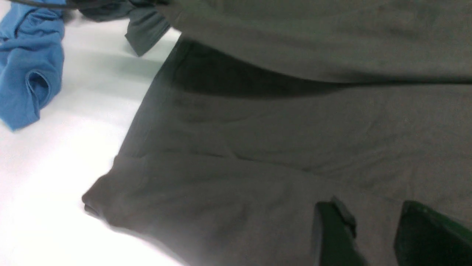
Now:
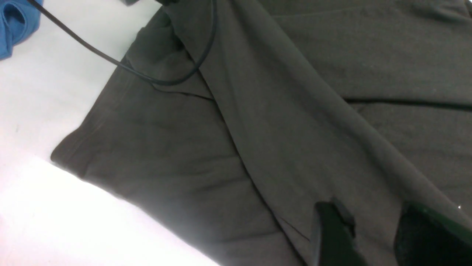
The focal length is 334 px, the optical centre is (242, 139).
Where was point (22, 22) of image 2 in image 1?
[45, 87]
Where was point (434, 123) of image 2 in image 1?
[451, 127]
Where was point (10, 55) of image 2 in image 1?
[38, 118]
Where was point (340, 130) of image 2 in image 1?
[357, 147]
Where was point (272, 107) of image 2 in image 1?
[286, 133]
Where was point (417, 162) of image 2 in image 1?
[440, 169]
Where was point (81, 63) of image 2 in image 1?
[103, 117]
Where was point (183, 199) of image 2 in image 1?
[211, 235]
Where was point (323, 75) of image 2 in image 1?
[331, 95]
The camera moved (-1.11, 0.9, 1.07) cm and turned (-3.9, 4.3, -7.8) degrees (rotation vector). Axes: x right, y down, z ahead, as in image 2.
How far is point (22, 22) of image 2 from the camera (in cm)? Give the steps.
In image 1: (45, 87)
Lens distortion: small
Corrected for the turn = (45, 87) rotated by (3.9, -4.3, 7.8) degrees = (17, 30)
Parallax in y = 30 − 22 = 8 px, too small to triangulate
Depth ≈ 50.5 cm
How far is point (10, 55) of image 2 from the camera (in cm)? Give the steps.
In image 1: (38, 118)
Lens distortion: small
Corrected for the turn = (38, 118) rotated by (3.9, -4.3, 7.8) degrees = (6, 62)
Parallax in y = 62 − 55 = 7 px, too small to triangulate
Depth ≈ 49.6 cm
